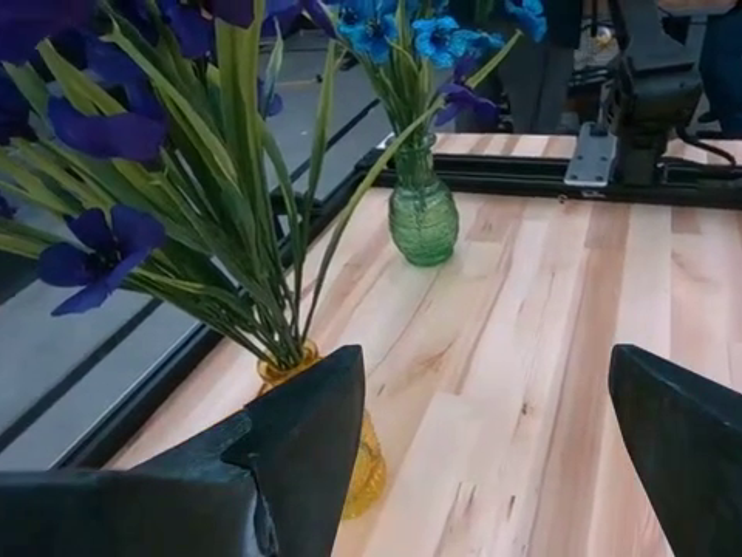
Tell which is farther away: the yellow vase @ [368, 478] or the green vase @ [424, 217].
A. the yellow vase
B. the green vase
B
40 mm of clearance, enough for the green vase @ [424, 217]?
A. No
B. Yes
A
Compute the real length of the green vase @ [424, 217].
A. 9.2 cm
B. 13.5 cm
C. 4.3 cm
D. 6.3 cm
B
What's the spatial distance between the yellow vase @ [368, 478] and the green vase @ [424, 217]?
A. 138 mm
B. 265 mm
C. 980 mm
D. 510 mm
B
